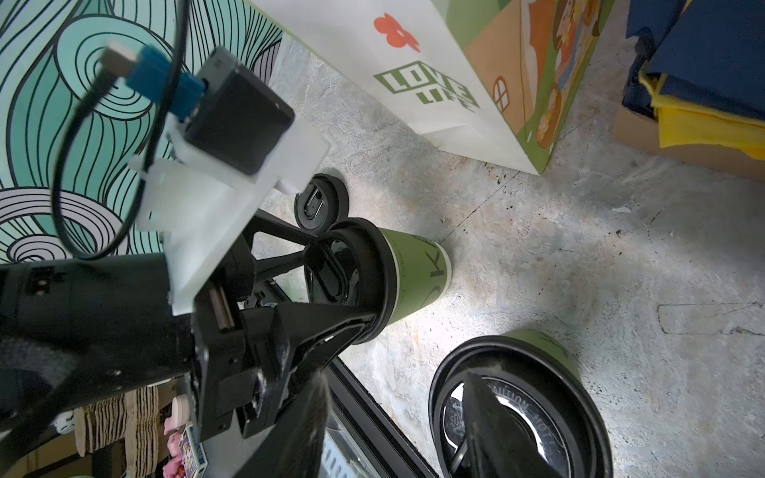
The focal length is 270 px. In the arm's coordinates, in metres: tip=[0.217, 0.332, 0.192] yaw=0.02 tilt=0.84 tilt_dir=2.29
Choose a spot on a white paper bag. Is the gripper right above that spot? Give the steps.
White paper bag: pixel (456, 83)
Spot straight below the gripper: (390, 388)
Error right in the picture: about 0.014 m
Error up in the picture: about 0.125 m
Picture right, in the arm's axes = (cos(yaw), sin(yaw)) = (cos(0.02), sin(0.02)) = (1.000, 0.020)
Picture up, in the arm's axes = (-sin(yaw), cos(yaw)) = (-0.020, 1.000)
Move = error right * picture right + error up * picture up = 0.014 * (1.000, 0.020) + 0.125 * (-0.020, 1.000) = (0.011, 0.125) m
New position = tip + move = (0.217, 0.332) + (0.011, 0.125) = (0.228, 0.457) m
Distance to move = sqrt(0.011^2 + 0.125^2) = 0.125 m
Lined up (within 0.02 m)? 0.125 >= 0.02, so no
